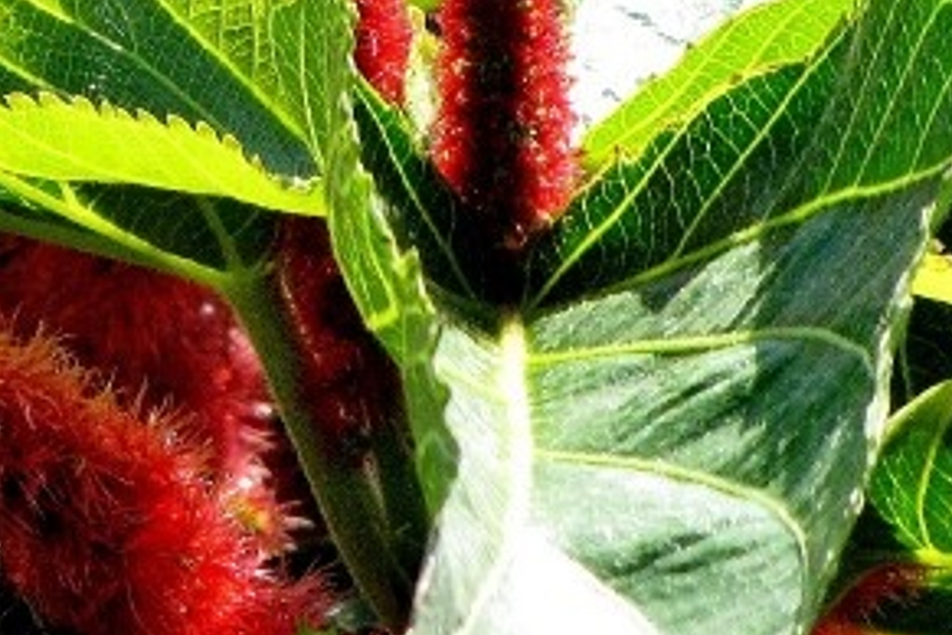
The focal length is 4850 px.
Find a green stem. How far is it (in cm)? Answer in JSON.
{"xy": [325, 463], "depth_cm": 58.9}
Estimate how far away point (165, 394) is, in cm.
63.1
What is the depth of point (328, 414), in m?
0.587
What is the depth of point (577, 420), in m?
0.543
